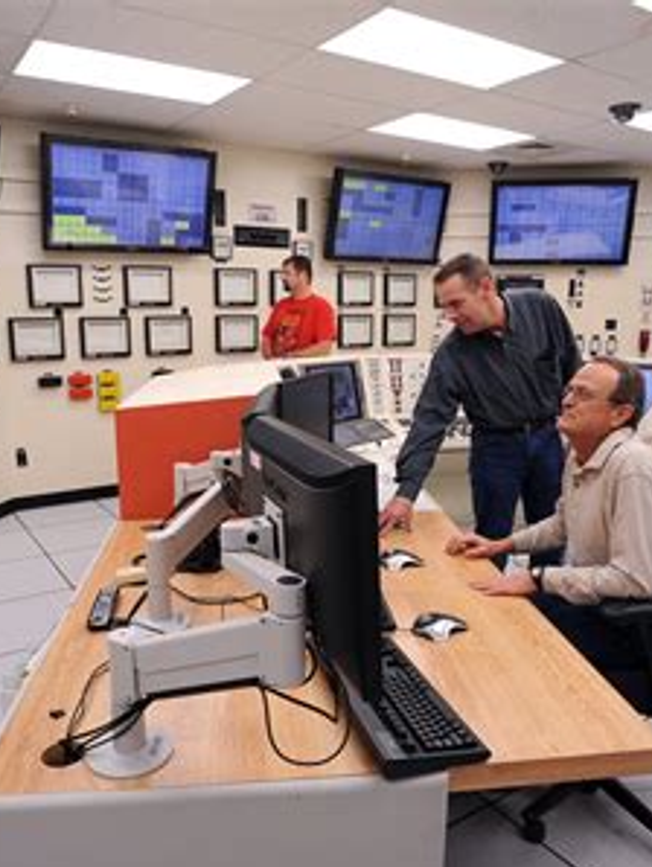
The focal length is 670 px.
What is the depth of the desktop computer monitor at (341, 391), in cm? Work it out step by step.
Edge pixels: (329, 360), (343, 423)
True span: about 29.3 cm
Apparent span = sqrt((343 - 329)^2 + (423 - 360)^2) = 65 px
Distance from the camera = focal length * true span / apparent span = 670 * 29.3 / 65 = 302.0 cm
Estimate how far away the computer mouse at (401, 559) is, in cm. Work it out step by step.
Edge pixels: (381, 564), (421, 558)
True span: about 10.4 cm
Apparent span = sqrt((421 - 381)^2 + (564 - 558)^2) = 40 px
Distance from the camera = focal length * true span / apparent span = 670 * 10.4 / 40 = 174.2 cm
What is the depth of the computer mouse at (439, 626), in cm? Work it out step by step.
Edge pixels: (412, 625), (468, 628)
True span: about 11.4 cm
Apparent span = sqrt((468 - 412)^2 + (628 - 625)^2) = 56 px
Distance from the camera = focal length * true span / apparent span = 670 * 11.4 / 56 = 136.4 cm
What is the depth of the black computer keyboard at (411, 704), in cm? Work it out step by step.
Edge pixels: (382, 640), (486, 760)
True span: about 23.7 cm
Apparent span = sqrt((486 - 382)^2 + (760 - 640)^2) = 159 px
Distance from the camera = focal length * true span / apparent span = 670 * 23.7 / 159 = 99.9 cm
